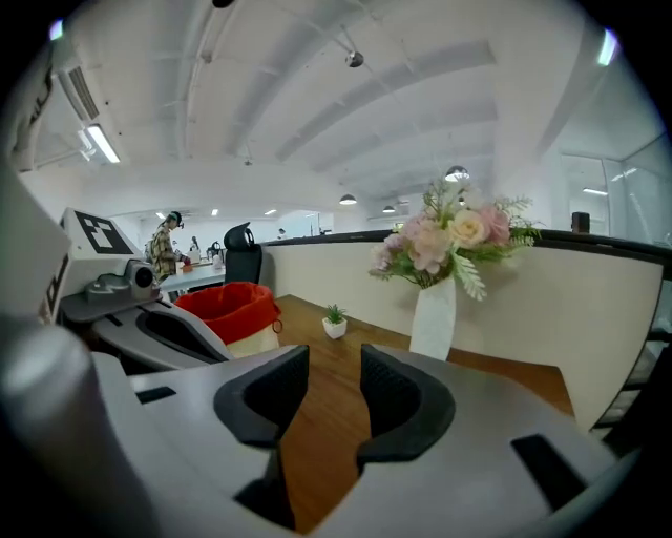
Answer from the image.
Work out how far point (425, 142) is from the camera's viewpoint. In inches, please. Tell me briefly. Point (425, 142) lies at roughly 112.5 in from the camera.
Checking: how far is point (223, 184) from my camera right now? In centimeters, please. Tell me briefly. Relative to the camera, point (223, 184) sits at a depth of 336.0 cm.
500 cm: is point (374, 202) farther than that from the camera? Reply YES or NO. YES
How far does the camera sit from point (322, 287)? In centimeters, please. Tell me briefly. Point (322, 287) appears at a camera distance of 61.5 cm.
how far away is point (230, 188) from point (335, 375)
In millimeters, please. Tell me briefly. distance from point (335, 375) to point (230, 188) is roughly 4826 mm
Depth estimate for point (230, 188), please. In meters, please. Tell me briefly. Point (230, 188) has a depth from the camera of 3.518 m.
